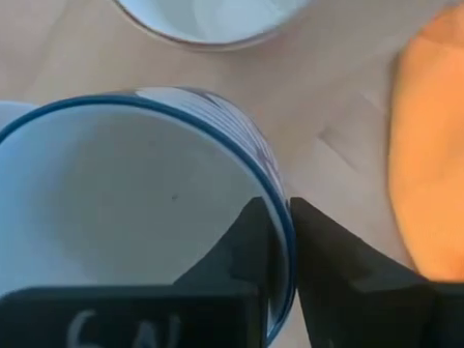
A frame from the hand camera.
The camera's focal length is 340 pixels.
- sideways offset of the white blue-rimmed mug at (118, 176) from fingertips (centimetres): left 5.5
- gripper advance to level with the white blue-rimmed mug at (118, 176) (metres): 0.012
